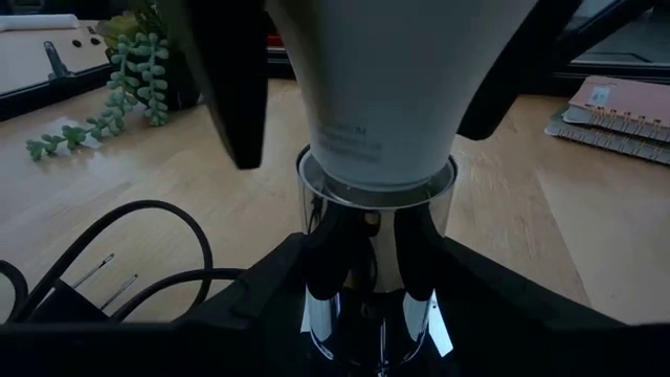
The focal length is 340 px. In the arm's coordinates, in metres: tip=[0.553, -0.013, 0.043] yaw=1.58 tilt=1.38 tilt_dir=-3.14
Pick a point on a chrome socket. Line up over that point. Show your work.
Chrome socket: pixel (374, 246)
Going straight down, the gripper lands at: (362, 334)
Gap right in the image ≈ -0.001 m
Gap up in the image ≈ -0.019 m (measured in the arm's xy plane; from this camera angle, the point appears above the landing spot)
Image right, in the arm's axes = (cos(yaw), sin(yaw)) = (cos(1.58), sin(1.58)) = (-0.009, 1.000)
Image up, in the arm's axes = (-sin(yaw), cos(yaw)) = (-1.000, -0.009)
Move = gap right · image right + gap up · image up = -0.001 · (-0.009, 1.000) + (-0.019) · (-1.000, -0.009) = (0.019, -0.001) m
New position = tip + move = (0.553, -0.013) + (0.019, -0.001) = (0.572, -0.014) m
Distance to move = √(0.019² + (-0.001)²) = 0.019 m
Lined up to begin with (within 0.02 m)? 0.019 < 0.02, so yes
